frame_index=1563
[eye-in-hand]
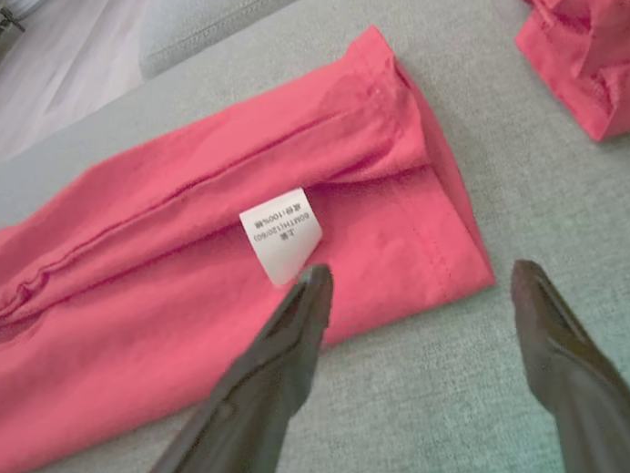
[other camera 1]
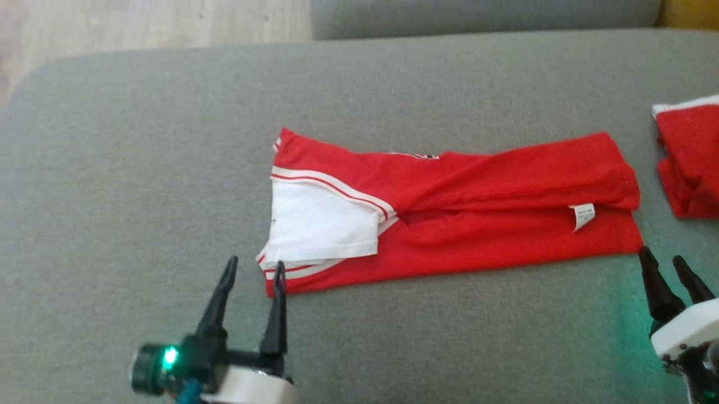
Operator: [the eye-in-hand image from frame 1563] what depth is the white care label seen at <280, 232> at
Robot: about 17.3 centimetres
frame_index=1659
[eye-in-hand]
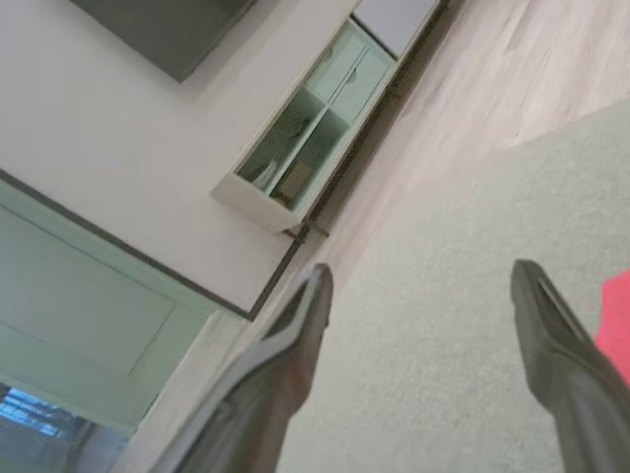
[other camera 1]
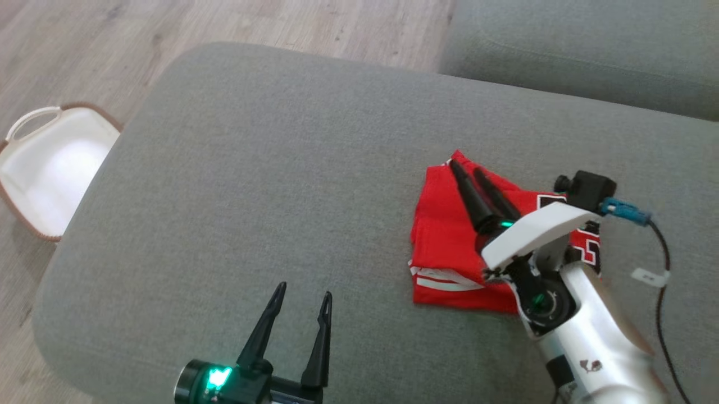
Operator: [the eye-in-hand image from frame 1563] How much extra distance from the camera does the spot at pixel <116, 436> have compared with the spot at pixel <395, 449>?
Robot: about 5.9 centimetres
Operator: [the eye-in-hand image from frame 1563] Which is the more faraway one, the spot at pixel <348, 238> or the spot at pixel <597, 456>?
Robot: the spot at pixel <348, 238>
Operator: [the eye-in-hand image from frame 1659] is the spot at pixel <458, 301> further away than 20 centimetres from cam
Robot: yes
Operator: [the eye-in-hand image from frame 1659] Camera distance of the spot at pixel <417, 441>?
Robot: about 26.6 centimetres
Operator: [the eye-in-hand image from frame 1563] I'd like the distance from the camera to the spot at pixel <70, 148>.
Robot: about 38.9 centimetres
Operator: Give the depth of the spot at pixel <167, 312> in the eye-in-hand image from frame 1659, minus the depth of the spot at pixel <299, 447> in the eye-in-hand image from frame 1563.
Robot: 269.7 centimetres
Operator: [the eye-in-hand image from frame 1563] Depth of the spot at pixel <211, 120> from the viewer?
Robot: about 22.9 centimetres
